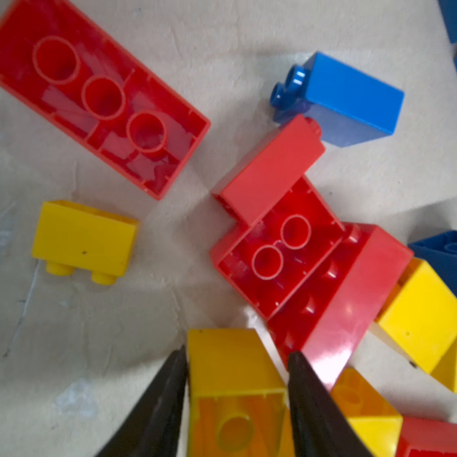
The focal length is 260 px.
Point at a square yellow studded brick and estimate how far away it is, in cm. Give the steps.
Pixel: (84, 237)
Opposite edges: (77, 267), (92, 208)
Apparent size = sqrt((92 - 77)^2 + (267 - 208)^2) = 61 px
Physical size ≈ 2.1 cm
Depth = focal length * physical size / apparent size = 260 * 2.1 / 61 = 9.0 cm
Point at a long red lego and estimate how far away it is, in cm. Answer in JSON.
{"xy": [51, 58], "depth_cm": 8.2}
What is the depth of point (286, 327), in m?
0.111
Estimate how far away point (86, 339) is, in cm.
11.1
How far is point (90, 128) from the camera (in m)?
0.095
